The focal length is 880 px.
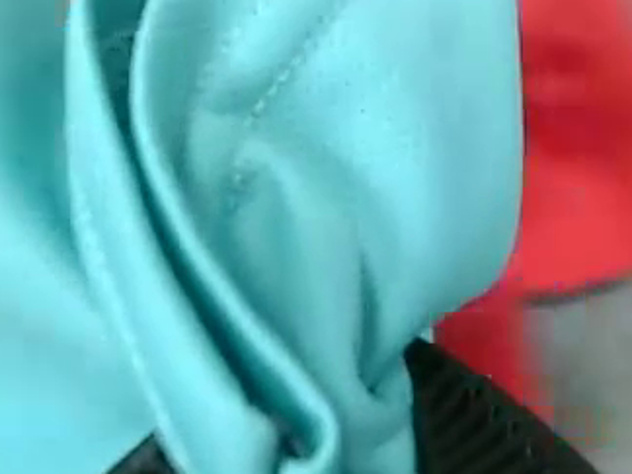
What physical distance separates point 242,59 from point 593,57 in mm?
160

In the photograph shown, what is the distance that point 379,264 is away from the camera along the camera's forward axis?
0.379 feet

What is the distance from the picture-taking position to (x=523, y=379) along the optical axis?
24.7 cm

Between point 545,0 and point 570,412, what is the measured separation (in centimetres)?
11.7

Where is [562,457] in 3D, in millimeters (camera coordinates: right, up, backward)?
(29, -26, -101)

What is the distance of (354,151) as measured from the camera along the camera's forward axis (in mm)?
115

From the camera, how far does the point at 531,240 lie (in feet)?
0.812

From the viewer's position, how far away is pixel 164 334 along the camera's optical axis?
0.331 feet

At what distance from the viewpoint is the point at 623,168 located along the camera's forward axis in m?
0.246

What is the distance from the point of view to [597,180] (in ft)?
0.809

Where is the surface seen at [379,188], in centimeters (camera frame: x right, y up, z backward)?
(0.8, 0.6, -11.5)

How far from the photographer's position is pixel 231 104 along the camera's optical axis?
0.113 meters

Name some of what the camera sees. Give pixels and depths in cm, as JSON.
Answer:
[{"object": "teal shirt", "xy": [295, 114], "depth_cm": 11.5}]
